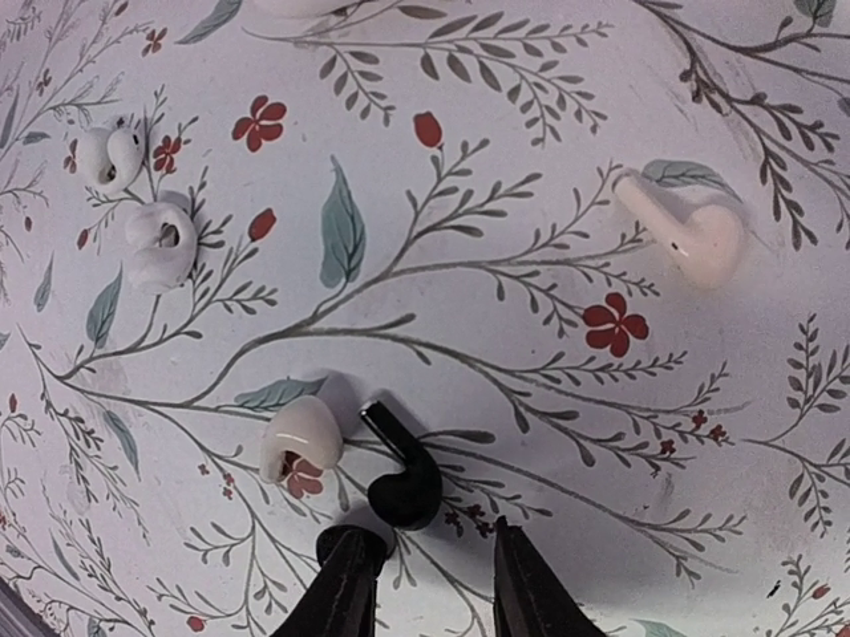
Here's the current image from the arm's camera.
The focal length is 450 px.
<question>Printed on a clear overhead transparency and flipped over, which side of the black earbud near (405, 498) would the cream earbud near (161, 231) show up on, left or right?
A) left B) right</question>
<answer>B</answer>
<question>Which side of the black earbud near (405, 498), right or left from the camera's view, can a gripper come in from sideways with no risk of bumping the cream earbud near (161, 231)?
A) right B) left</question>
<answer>A</answer>
